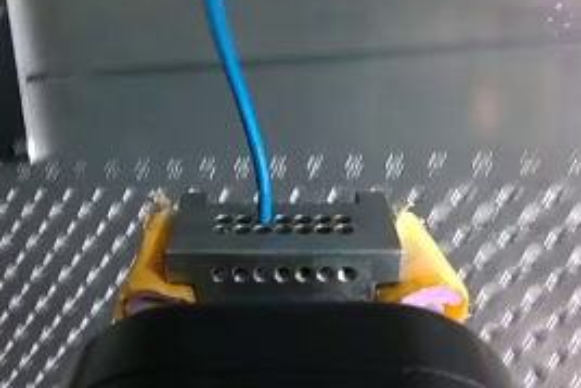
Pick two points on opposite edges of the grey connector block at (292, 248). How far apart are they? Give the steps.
True size ≈ 3.9 cm
Edge pixels: (165, 248), (399, 248)
Size in pixels = 399 - 165 = 234 px
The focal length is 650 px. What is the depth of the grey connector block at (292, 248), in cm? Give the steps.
Depth = focal length · true size / size in pixels = 650 · 3.9 / 234 = 10.8 cm
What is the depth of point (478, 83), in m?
0.30
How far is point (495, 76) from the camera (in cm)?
29.3
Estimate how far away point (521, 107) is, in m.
0.29
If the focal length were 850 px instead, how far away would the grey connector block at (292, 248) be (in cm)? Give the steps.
Depth = focal length · true size / size in pixels = 850 · 3.9 / 234 = 14.2 cm
